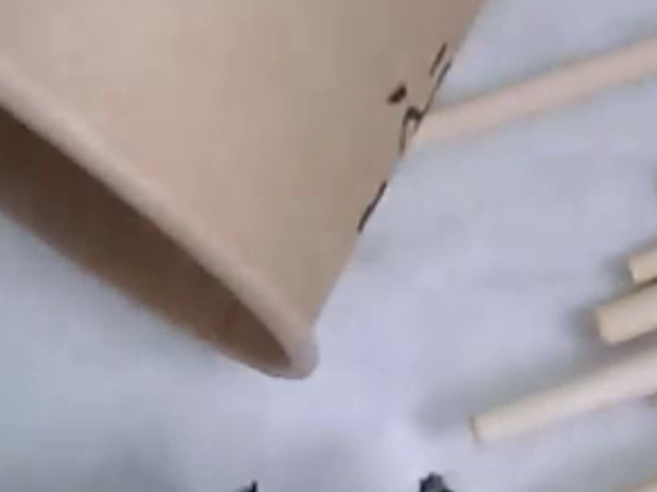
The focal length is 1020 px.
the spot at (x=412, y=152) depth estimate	14 cm
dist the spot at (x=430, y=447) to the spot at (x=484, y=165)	4 cm
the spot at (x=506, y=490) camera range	13 cm
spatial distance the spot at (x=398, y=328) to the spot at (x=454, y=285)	1 cm
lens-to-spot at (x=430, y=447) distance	13 cm
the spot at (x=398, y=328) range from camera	14 cm
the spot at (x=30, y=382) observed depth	14 cm
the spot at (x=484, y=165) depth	14 cm
